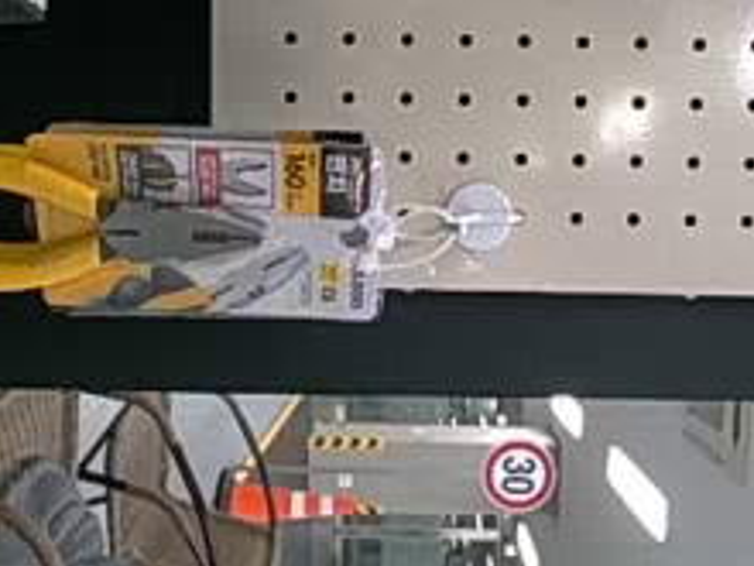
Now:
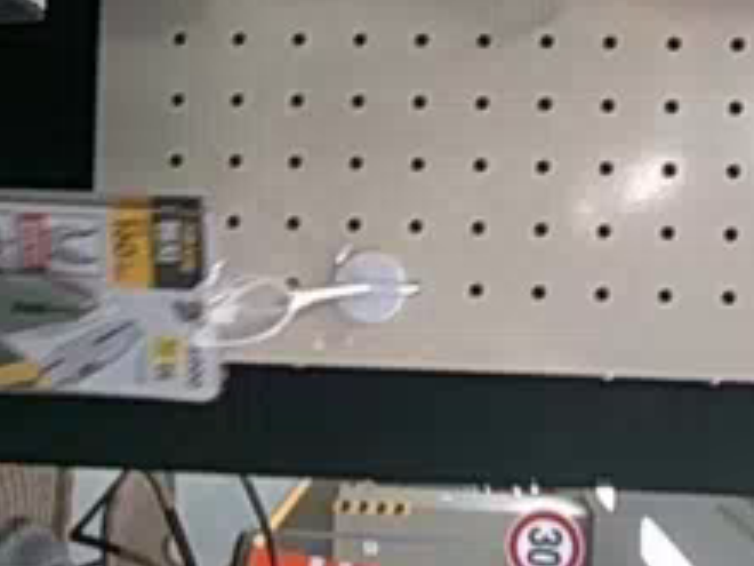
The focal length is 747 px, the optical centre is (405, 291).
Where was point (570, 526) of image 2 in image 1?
[543, 454]
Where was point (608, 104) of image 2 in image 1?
[699, 43]
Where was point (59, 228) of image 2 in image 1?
[234, 162]
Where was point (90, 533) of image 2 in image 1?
[95, 470]
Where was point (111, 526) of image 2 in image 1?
[114, 463]
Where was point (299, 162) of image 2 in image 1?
[410, 99]
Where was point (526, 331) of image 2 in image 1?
[622, 255]
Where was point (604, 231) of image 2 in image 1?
[694, 163]
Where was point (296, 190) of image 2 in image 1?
[408, 125]
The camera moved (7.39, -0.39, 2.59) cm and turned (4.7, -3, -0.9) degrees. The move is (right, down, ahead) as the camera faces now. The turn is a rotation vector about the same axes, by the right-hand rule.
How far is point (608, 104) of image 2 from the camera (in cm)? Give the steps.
In image 1: (699, 43)
Lens distortion: small
With the camera's turn undone = (699, 43) rotated by (-4.7, 3, 0.9) degrees = (741, 110)
Parallax in x = 741 − 608 = 133 px
Pixels from centre = 741 − 405 = 336 px
Depth = (focal length × move right − pixels from centre × move ahead) ÷ parallax = (747 × 7.39 − 336 × 2.59) ÷ 133 = (5520.33 − 870.24) ÷ 133 = 4650.09 ÷ 133 = 35.0 cm
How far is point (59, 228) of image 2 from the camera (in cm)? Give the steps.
In image 1: (234, 162)
Lens distortion: small
With the camera's turn undone = (234, 162) rotated by (-4.7, 3, 0.9) degrees = (278, 223)
Parallax in x = 278 − 59 = 219 px
Pixels from centre = 278 − 405 = -127 px
Depth = (focal length × move right − pixels from centre × move ahead) ÷ parallax = (747 × 7.39 − (-127) × 2.59) ÷ 219 = (5520.33 − (-328.93)) ÷ 219 = 5849.26 ÷ 219 = 26.7 cm
